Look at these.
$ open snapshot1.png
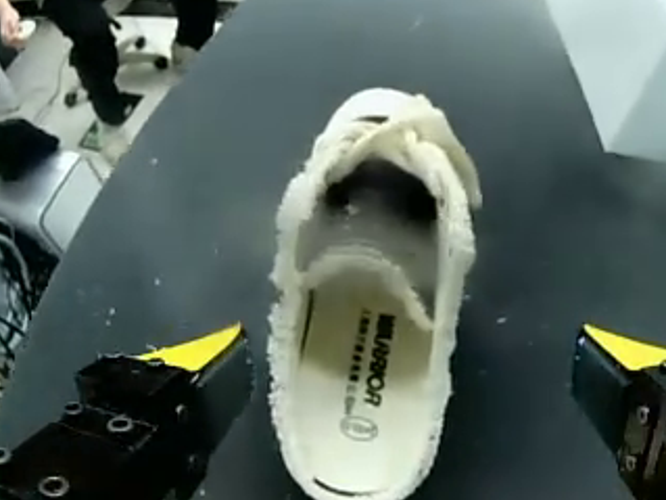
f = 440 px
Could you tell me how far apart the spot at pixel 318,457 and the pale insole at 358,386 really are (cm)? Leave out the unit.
4.2
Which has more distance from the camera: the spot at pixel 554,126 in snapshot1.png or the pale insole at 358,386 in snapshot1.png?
spot at pixel 554,126 in snapshot1.png
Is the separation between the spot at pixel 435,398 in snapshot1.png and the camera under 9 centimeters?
no
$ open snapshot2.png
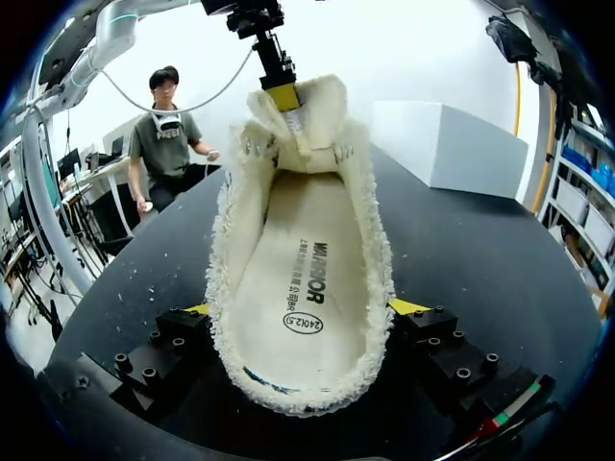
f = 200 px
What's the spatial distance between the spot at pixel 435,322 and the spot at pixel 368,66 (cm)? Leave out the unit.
127.6
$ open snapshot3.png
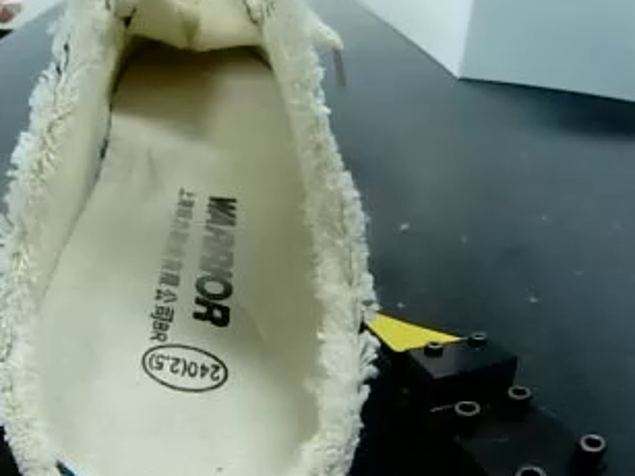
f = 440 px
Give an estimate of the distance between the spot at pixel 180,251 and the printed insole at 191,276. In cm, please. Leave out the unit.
0.9
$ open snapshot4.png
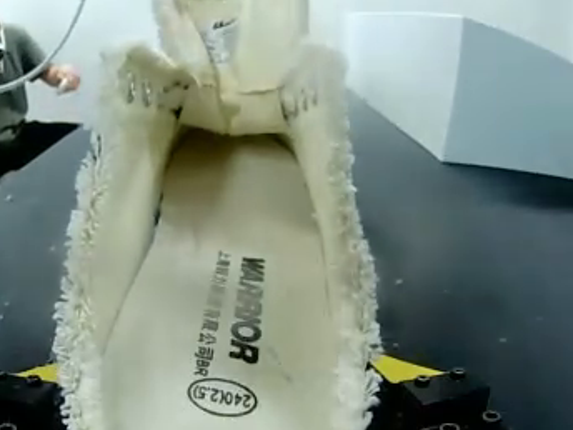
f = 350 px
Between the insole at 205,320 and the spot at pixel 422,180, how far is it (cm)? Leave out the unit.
22.9
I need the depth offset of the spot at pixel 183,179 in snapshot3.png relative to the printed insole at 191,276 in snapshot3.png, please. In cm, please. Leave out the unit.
2.4
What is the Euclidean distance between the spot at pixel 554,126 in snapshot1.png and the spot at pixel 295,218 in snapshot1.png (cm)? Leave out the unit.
28.8
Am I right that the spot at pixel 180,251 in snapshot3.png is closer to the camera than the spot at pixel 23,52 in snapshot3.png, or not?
yes
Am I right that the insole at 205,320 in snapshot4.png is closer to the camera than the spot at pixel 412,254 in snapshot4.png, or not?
yes
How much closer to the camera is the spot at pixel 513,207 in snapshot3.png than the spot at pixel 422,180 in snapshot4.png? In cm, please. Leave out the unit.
8.0
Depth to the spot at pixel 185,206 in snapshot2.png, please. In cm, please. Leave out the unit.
24.0
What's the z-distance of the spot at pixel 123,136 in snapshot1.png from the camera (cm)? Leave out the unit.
134.2
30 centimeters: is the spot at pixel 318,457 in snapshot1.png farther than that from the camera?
no
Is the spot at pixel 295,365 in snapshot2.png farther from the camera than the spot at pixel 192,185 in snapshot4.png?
no
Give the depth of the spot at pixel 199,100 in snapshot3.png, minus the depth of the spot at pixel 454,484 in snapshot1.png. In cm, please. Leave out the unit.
-4.9
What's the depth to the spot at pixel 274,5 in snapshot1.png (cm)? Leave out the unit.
44.5
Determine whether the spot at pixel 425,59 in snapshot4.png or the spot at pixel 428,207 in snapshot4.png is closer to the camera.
spot at pixel 428,207 in snapshot4.png
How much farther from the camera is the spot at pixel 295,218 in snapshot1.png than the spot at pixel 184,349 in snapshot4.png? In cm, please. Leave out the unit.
7.8
